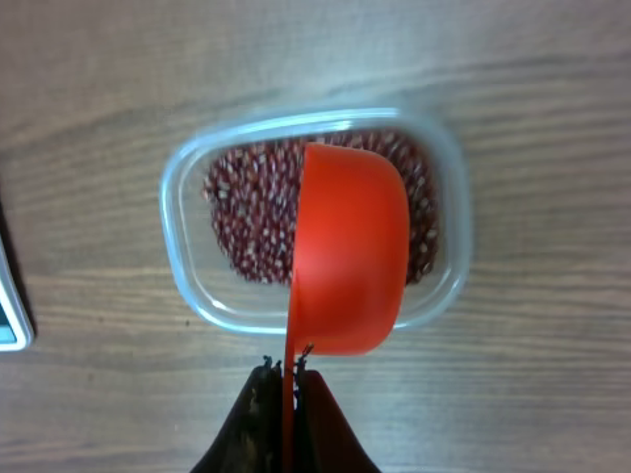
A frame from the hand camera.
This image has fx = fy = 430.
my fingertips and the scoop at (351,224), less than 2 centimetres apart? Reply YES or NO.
NO
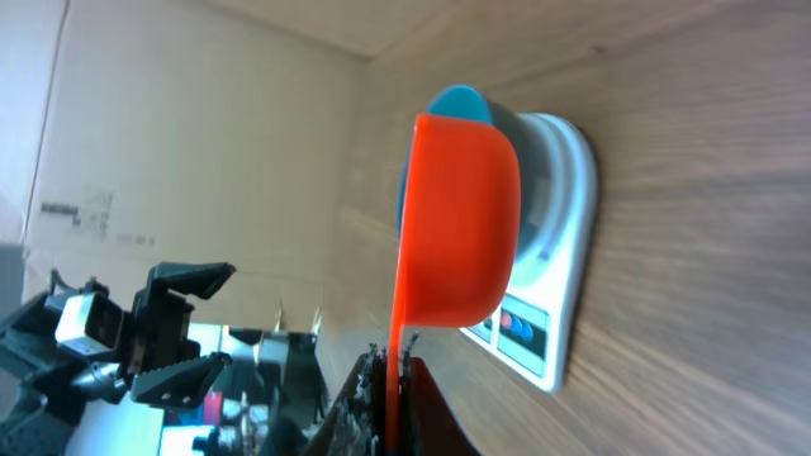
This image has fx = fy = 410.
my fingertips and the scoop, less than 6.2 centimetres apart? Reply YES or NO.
YES
